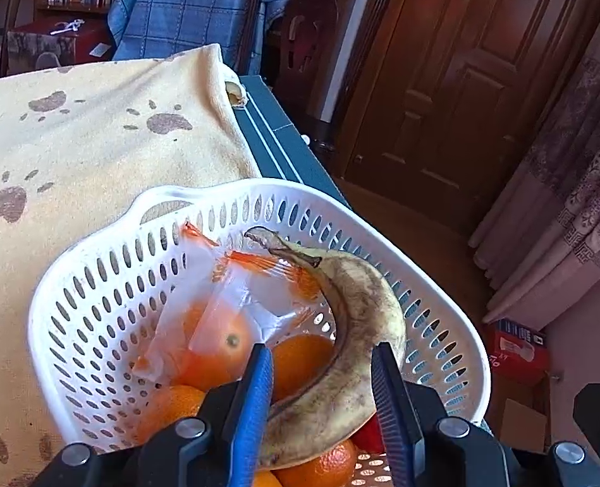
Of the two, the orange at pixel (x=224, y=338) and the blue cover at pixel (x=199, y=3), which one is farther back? Farther: the blue cover
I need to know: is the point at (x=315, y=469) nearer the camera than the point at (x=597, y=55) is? Yes.
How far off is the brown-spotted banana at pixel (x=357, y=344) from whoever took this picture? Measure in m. Looks like 0.156 metres.
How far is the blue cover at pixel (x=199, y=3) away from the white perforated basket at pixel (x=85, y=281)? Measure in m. About 1.213 metres apart.
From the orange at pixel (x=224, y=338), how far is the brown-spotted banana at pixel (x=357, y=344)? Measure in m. I get 0.057 metres.
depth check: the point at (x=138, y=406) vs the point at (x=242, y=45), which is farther The point at (x=242, y=45) is more distant.
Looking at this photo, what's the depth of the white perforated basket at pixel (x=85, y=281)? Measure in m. That's 0.152 metres.
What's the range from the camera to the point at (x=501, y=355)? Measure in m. Close to 1.034 metres.
